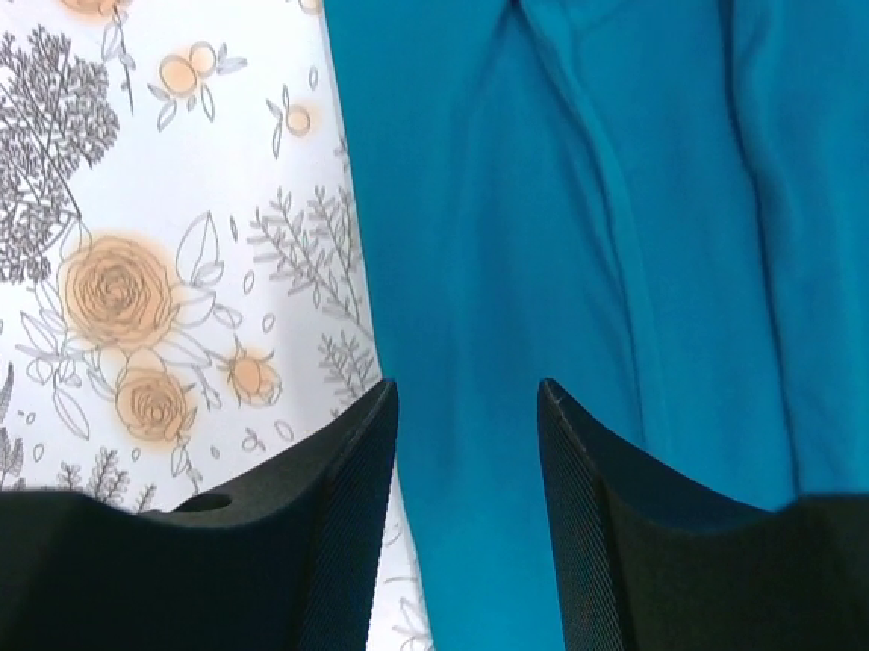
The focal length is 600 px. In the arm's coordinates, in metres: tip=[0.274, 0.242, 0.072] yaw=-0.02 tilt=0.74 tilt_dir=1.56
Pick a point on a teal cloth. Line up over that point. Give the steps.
Teal cloth: at (654, 168)
Where the gripper would land: (469, 350)
Offset right in the picture ~ 0.060 m
Offset up in the picture ~ 0.060 m
Picture right, in the arm's axes = (cos(yaw), sin(yaw)) = (cos(-0.02), sin(-0.02)) = (1.000, -0.020)
Picture up, in the arm's axes = (-sin(yaw), cos(yaw)) = (0.020, 1.000)
Move = offset right * picture right + offset up * picture up = 0.060 * (1.000, -0.020) + 0.060 * (0.020, 1.000) = (0.061, 0.059) m
Target = tip + move = (0.274, 0.242) + (0.061, 0.059) = (0.335, 0.301) m
Length of the move = sqrt(0.061**2 + 0.059**2) = 0.085 m
Lined up before moving (within 0.02 m)? 0.085 >= 0.02, so no
